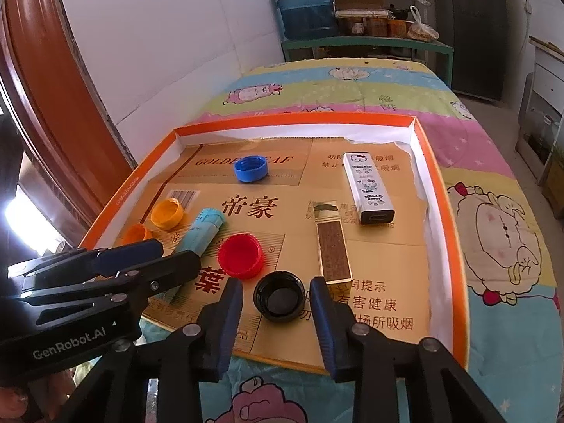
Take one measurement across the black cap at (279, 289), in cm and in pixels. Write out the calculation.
True size ≈ 3.1 cm
Edges: (279, 270), (279, 322)
Size in the image = 322 - 270 = 52 px
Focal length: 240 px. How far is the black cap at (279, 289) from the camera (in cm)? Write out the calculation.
Distance from the camera = focal length · true size / size in the image = 240 · 3.1 / 52 = 14.3 cm
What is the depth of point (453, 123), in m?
0.241
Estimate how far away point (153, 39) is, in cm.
28.6
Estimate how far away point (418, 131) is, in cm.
18.6
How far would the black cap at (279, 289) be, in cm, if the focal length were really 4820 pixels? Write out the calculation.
Distance from the camera = focal length · true size / size in the image = 4820 · 3.1 / 52 = 287.3 cm
